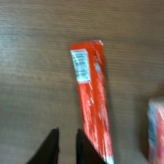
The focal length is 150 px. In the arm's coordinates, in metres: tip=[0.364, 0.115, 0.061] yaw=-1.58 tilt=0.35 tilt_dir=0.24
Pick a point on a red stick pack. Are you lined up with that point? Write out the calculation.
Red stick pack: pixel (94, 105)
Going straight down, the gripper lands at: (73, 107)
Offset right in the picture ≈ 0.021 m
Offset up in the picture ≈ 0.009 m
Picture right, in the arm's axes = (cos(yaw), sin(yaw)) = (cos(-1.58), sin(-1.58)) = (-0.009, -1.000)
Picture up, in the arm's axes = (-sin(yaw), cos(yaw)) = (1.000, -0.009)
Move = offset right × picture right + offset up × picture up = 0.021 × (-0.009, -1.000) + 0.009 × (1.000, -0.009) = (0.009, -0.021) m
Target = tip + move = (0.364, 0.115) + (0.009, -0.021) = (0.373, 0.094) m
Distance to move = √(0.009² + (-0.021)²) = 0.023 m
Lined up (within 0.02 m)? 0.023 ≥ 0.02, so no
